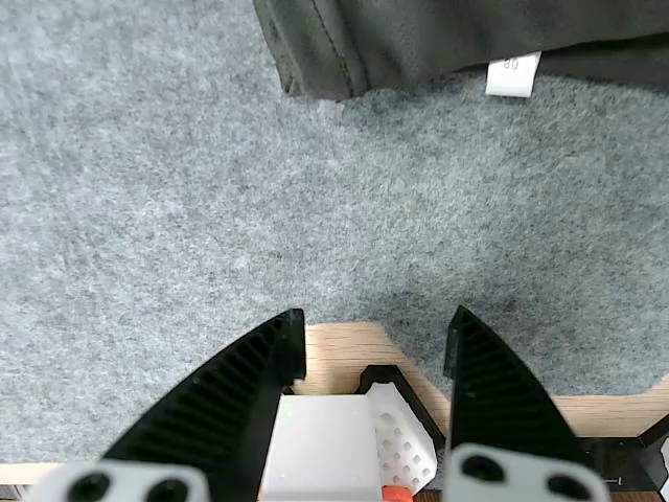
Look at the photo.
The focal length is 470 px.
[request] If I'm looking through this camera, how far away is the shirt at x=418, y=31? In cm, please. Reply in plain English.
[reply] The camera is 14.8 centimeters from the shirt at x=418, y=31.
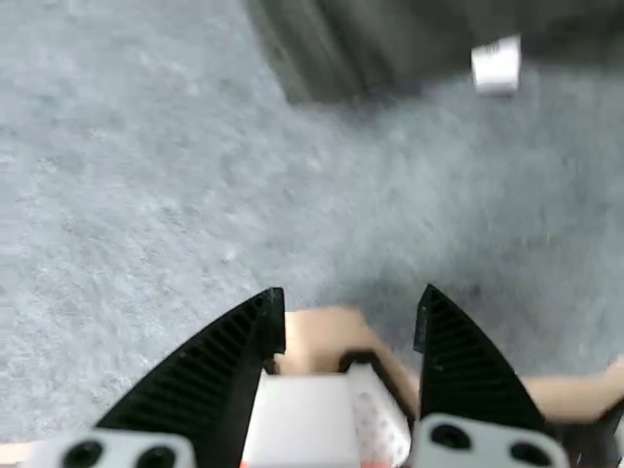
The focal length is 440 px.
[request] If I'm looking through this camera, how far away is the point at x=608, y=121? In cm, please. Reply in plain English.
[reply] The camera is 17.2 centimeters from the point at x=608, y=121.
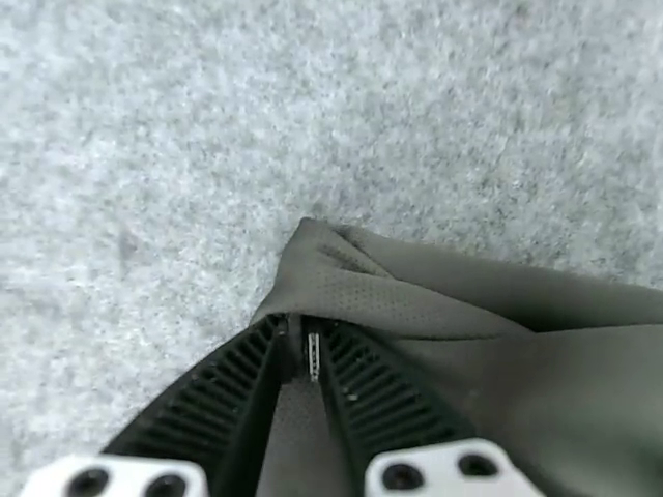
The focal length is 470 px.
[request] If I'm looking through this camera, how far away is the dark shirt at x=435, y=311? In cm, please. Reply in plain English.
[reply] The camera is 12.4 centimeters from the dark shirt at x=435, y=311.
